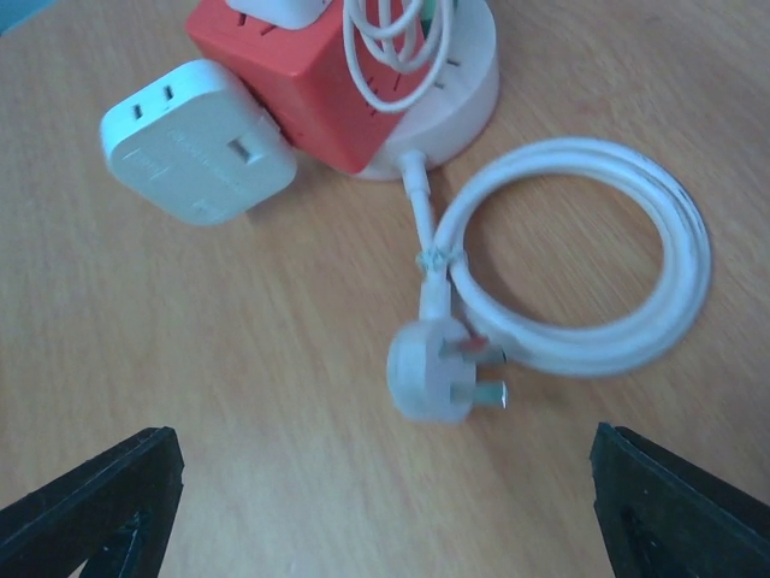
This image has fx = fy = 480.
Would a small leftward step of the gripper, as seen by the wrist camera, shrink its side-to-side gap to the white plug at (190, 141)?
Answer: yes
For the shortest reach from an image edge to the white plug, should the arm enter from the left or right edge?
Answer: left
